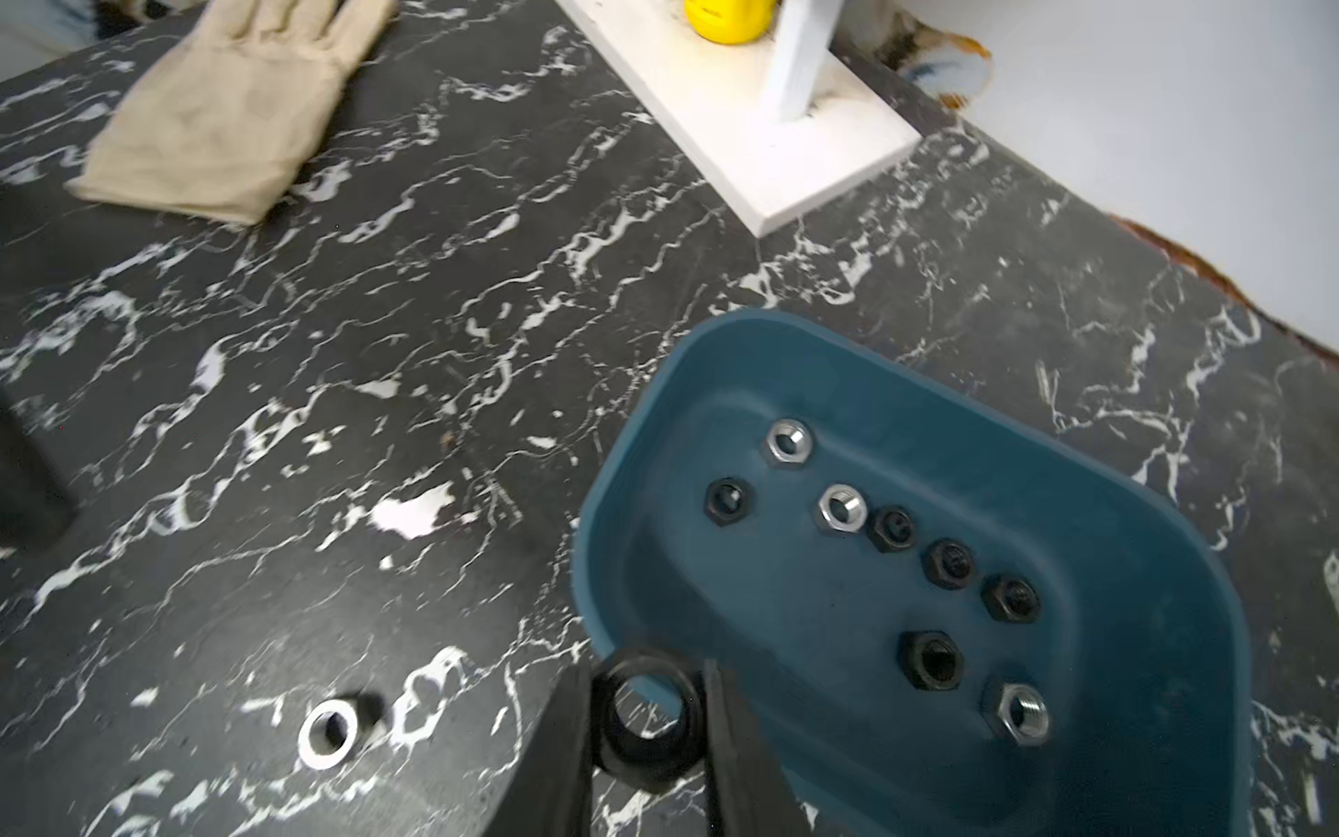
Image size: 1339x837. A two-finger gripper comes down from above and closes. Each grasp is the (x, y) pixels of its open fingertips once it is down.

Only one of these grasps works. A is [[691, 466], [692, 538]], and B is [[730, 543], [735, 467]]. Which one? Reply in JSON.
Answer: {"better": "B", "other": "slips"}

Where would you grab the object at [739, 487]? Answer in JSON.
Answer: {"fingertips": [[726, 468], [727, 541]]}

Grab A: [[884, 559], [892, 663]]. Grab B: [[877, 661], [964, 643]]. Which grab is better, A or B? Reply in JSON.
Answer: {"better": "B", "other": "finger_hits_object"}

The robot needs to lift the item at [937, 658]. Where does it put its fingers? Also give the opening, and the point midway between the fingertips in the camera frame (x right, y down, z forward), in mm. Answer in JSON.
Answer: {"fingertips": [[916, 607], [931, 718]], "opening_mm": 46, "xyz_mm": [132, 107, 226]}

